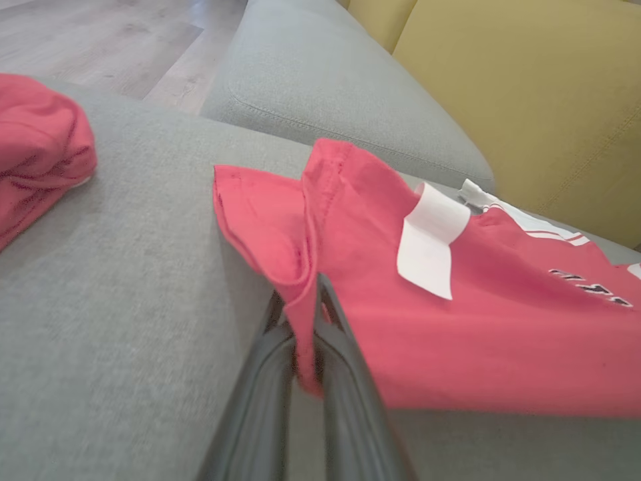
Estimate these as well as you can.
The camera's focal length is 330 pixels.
From the camera, how far is the yellow back cushion at (543, 100)? -> around 0.651 meters
What's nearer the camera in this picture, the spot at (130, 52) or the spot at (99, 113)? -> the spot at (99, 113)
please estimate depth for the spot at (61, 456) -> around 0.102 meters
Report the depth value at the spot at (136, 361). -> around 0.132 meters
Need the farther of the spot at (420, 151) and the spot at (185, 458) from the camera. -> the spot at (420, 151)
Let me know the depth of the spot at (407, 122). -> around 0.607 meters
